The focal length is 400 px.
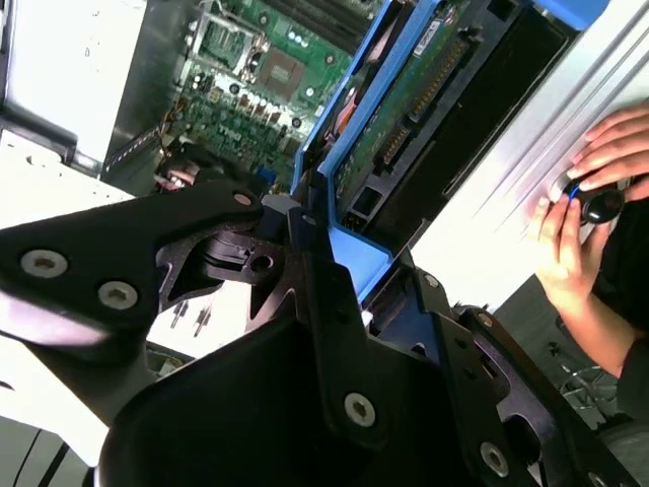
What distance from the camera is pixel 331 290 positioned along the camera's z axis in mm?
89

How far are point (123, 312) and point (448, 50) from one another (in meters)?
0.108

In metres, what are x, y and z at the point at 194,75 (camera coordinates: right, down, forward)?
(-0.135, -0.174, 0.419)

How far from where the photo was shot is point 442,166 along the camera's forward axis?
127 mm

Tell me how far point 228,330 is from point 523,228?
45.4 centimetres

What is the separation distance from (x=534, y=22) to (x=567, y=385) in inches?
80.62

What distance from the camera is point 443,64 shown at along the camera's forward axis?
11.5 cm

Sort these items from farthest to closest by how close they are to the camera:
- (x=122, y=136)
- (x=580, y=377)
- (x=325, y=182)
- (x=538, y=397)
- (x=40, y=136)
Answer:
(x=580, y=377) > (x=122, y=136) > (x=40, y=136) > (x=325, y=182) > (x=538, y=397)

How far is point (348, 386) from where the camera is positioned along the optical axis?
0.069 meters

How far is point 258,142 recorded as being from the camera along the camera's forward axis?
0.456 metres

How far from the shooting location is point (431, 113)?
119 millimetres

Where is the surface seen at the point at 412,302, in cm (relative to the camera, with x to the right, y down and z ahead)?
(2.7, 1.9, 12.1)

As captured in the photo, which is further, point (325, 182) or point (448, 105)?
point (325, 182)

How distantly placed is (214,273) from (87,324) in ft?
0.150

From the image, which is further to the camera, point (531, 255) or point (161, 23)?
point (531, 255)

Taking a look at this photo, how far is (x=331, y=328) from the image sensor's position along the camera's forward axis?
0.260 feet

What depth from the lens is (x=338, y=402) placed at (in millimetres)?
65

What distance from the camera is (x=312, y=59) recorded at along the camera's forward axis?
0.411m

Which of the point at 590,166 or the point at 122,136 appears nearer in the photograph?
the point at 122,136

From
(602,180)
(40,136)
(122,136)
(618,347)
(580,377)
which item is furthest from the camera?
(580,377)

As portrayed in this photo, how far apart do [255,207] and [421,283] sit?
5.7 cm

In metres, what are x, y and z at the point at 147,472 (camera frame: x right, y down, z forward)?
(-0.023, 0.030, 0.051)

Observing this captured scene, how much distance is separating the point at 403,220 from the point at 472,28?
6.0 centimetres
